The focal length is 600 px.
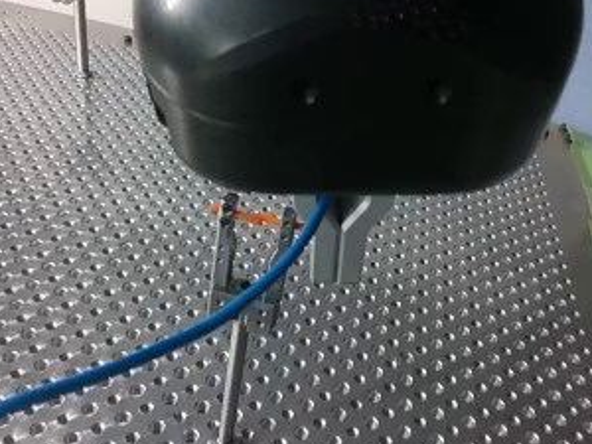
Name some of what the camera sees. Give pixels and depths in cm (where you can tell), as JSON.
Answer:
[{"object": "blue cable", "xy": [162, 344]}, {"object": "forked clip", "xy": [223, 263], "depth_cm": 25.2}]

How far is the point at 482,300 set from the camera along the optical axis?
18.60 inches

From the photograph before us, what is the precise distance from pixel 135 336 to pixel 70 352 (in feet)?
0.136

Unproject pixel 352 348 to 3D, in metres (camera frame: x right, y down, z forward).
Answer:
(0.038, 0.086, 0.407)

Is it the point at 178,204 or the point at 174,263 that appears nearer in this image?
the point at 174,263

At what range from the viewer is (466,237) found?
1.753ft

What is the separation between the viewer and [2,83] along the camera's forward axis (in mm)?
633

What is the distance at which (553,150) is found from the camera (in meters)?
0.709

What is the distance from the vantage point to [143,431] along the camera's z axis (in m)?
0.333

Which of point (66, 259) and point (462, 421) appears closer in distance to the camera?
point (462, 421)

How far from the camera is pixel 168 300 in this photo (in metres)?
0.417

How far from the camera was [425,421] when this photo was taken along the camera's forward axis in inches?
14.50

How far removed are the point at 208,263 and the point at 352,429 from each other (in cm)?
16.8

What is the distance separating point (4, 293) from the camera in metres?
0.400

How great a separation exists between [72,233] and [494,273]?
34.1cm

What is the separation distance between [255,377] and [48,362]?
0.413 feet

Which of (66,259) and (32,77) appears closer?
(66,259)

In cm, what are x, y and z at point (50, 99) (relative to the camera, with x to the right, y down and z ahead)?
(-25.2, -12.5, 62.0)
